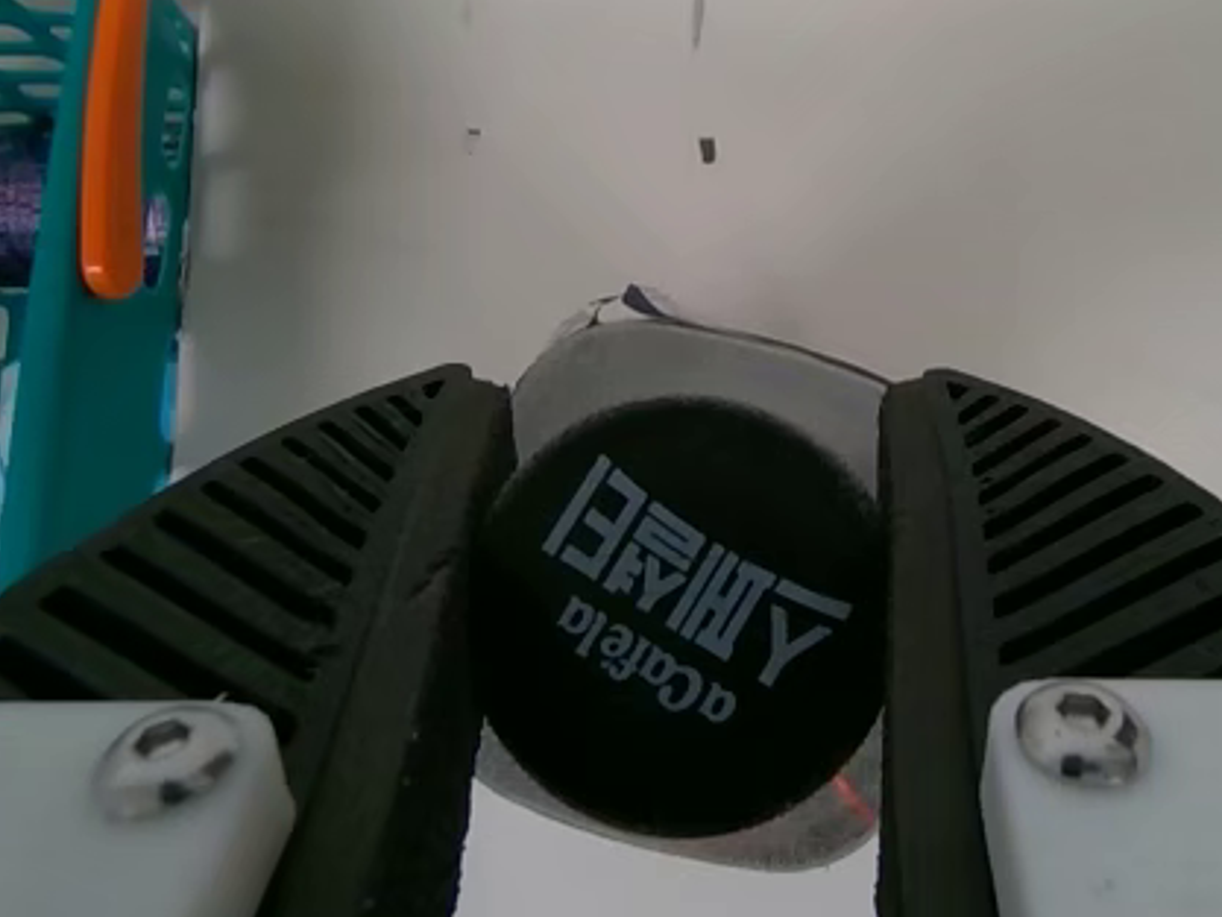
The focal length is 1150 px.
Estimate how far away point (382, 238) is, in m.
0.282
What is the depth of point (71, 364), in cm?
21.7
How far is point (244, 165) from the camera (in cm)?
28.6
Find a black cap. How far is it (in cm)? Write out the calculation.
Location: (678, 572)
Opposite edges: (678, 402), (678, 833)
Span in the image = 833 − 402 = 431 px
Actual span ≈ 3.8 cm
Distance = focal length × actual span ÷ span in the image = 1150 × 3.8 ÷ 431 = 10.1 cm
